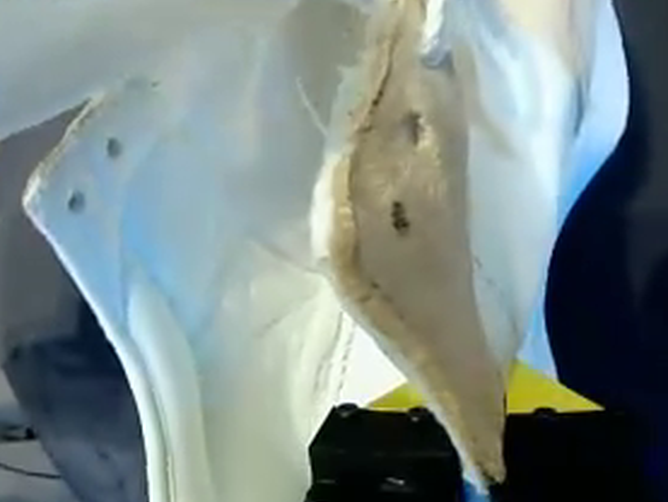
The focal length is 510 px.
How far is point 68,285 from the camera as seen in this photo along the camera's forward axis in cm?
44.8

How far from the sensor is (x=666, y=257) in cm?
17.1

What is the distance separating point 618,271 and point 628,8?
0.122m

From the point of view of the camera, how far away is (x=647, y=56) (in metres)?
0.177

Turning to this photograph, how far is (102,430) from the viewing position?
15.94 inches

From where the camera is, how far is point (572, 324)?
193 mm

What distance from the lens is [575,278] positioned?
0.194 meters

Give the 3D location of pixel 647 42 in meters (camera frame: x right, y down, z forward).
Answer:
(0.135, -0.091, 0.177)

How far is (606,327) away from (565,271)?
0.097ft

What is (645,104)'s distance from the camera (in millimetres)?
178

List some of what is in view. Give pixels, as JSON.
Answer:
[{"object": "shoe", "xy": [283, 109]}]

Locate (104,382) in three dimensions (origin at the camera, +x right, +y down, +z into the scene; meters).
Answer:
(-0.204, 0.116, 0.400)

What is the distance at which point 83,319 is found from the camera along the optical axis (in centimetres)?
42.7
